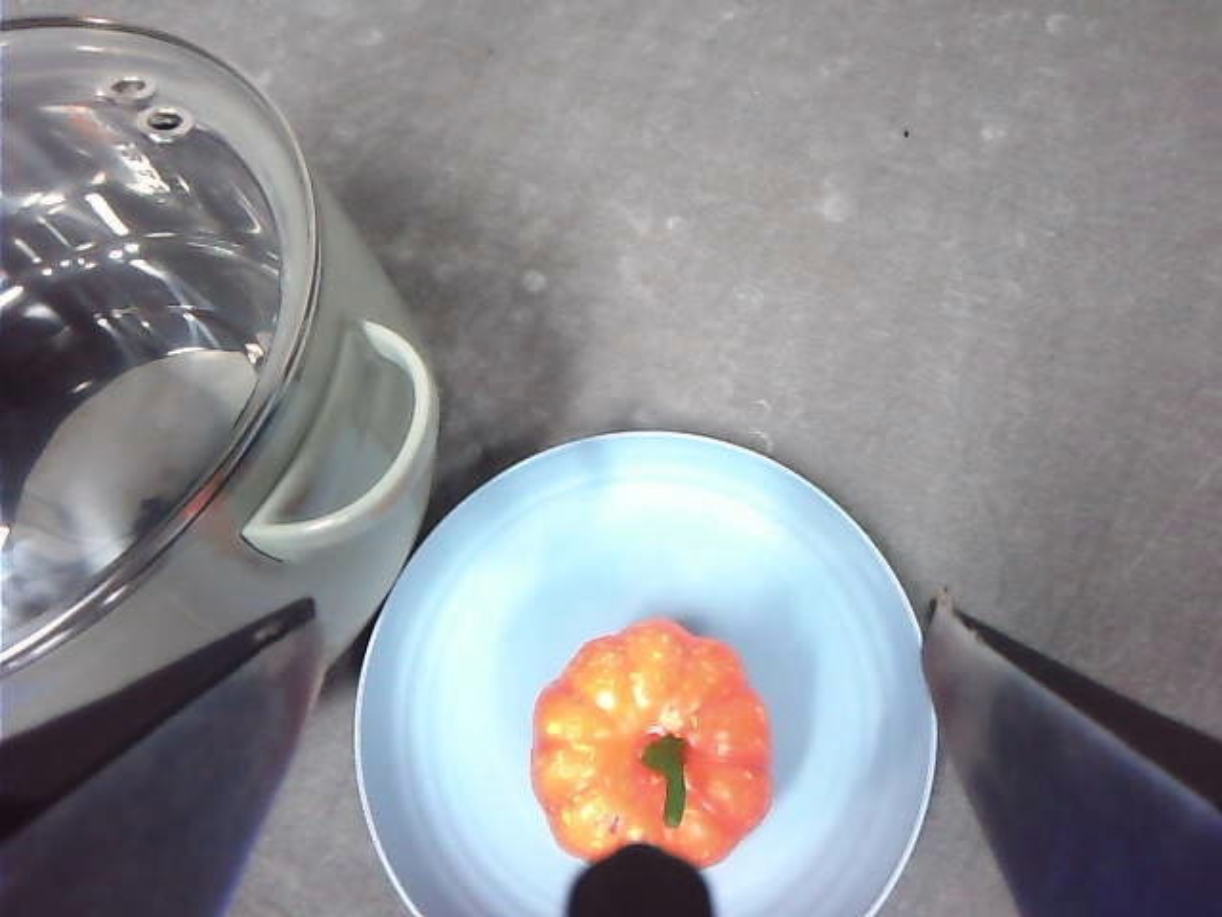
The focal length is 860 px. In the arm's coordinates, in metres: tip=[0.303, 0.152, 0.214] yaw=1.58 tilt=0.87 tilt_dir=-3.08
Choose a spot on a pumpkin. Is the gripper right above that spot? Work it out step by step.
Pumpkin: at (652, 736)
Spot straight below the gripper: (649, 765)
Gap right in the image ≈ 0.001 m
Gap up in the image ≈ 0.009 m
Image right, in the arm's axes = (cos(yaw), sin(yaw)) = (cos(1.58), sin(1.58)) = (-0.009, 1.000)
Image up, in the arm's axes = (-sin(yaw), cos(yaw)) = (-1.000, -0.009)
Move = gap right × image right + gap up × image up = 0.001 × (-0.009, 1.000) + 0.009 × (-1.000, -0.009) = (-0.009, 0.001) m
Target = tip + move = (0.303, 0.152) + (-0.009, 0.001) = (0.294, 0.153) m
Distance to move = √((-0.009)² + 0.001²) = 0.009 m
Lined up (within 0.02 m)? 0.009 < 0.02, so yes
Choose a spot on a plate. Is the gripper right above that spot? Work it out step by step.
Plate: at (631, 514)
Spot straight below the gripper: (649, 765)
Gap right in the image ≈ -0.008 m
Gap up in the image ≈ 0.104 m
Image right, in the arm's axes = (cos(yaw), sin(yaw)) = (cos(1.58), sin(1.58)) = (-0.009, 1.000)
Image up, in the arm's axes = (-sin(yaw), cos(yaw)) = (-1.000, -0.009)
Move = gap right × image right + gap up × image up = -0.008 × (-0.009, 1.000) + 0.104 × (-1.000, -0.009) = (-0.104, -0.009) m
Target = tip + move = (0.303, 0.152) + (-0.104, -0.009) = (0.199, 0.143) m
Distance to move = √((-0.104)² + (-0.009)²) = 0.104 m
Lined up (within 0.02 m)? 0.104 ≥ 0.02, so no
